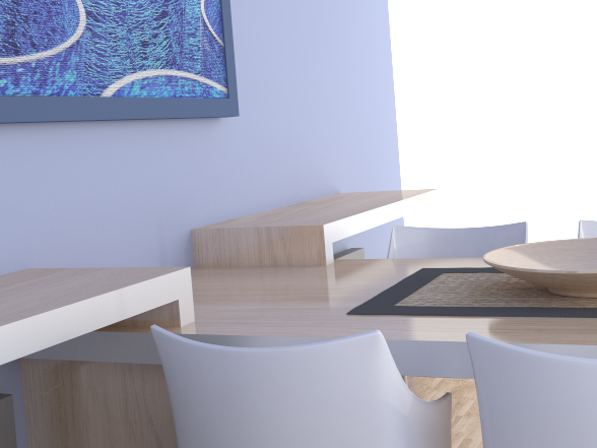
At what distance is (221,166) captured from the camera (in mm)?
3078

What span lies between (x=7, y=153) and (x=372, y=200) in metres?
1.67

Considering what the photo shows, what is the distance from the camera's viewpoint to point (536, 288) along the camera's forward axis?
209cm

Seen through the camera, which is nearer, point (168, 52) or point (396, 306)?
point (396, 306)

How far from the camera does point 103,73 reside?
7.76ft

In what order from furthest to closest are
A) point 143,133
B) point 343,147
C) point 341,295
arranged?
point 343,147, point 143,133, point 341,295

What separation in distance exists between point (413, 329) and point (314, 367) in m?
0.37

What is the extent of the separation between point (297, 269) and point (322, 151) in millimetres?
1299

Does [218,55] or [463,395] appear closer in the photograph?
[218,55]

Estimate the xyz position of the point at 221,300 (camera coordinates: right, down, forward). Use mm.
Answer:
(-191, 189, 2254)

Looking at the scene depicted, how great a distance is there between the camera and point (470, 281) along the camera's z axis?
2.23 metres

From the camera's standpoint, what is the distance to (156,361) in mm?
1925

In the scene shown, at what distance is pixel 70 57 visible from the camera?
2.24m

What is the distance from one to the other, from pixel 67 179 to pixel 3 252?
11.7 inches

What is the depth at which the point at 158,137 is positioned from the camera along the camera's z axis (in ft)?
8.95

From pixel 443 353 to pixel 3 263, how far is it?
107 centimetres

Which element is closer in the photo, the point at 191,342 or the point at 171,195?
the point at 191,342

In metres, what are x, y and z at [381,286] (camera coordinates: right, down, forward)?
(0.21, 0.16, 2.27)

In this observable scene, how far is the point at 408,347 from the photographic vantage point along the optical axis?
1.69 meters

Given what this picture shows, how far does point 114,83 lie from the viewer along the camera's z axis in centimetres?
241

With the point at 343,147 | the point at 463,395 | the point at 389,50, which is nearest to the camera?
the point at 463,395

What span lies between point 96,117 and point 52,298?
2.47 ft

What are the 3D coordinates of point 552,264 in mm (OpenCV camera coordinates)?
(605, 96, 2165)
